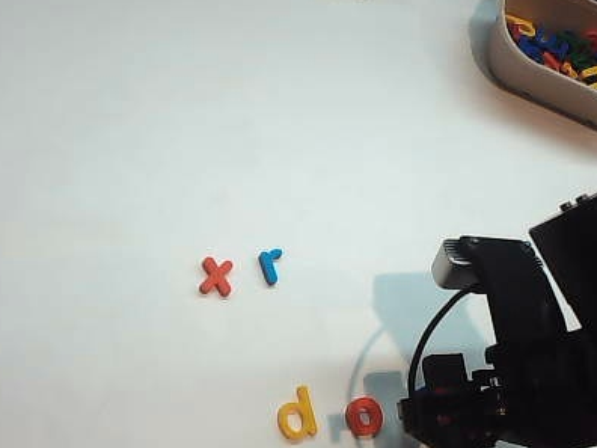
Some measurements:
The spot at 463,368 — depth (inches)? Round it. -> 15 inches
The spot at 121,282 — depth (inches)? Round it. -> 17 inches
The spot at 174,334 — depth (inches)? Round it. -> 17 inches
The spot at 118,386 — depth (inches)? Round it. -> 16 inches
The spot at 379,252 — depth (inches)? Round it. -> 20 inches
